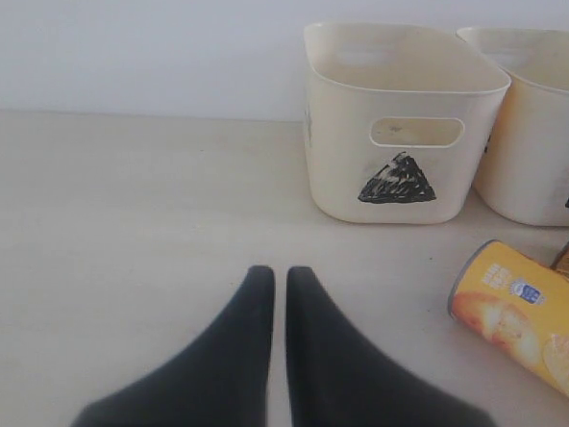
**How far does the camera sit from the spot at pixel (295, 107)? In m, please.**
0.640 m

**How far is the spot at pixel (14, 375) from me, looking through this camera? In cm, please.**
30.1 cm

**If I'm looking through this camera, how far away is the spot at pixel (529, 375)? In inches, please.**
12.5 in

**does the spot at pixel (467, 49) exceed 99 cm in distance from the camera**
no

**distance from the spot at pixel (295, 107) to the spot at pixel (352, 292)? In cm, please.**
33.8 cm

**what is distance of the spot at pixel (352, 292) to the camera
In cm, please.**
37.6 cm

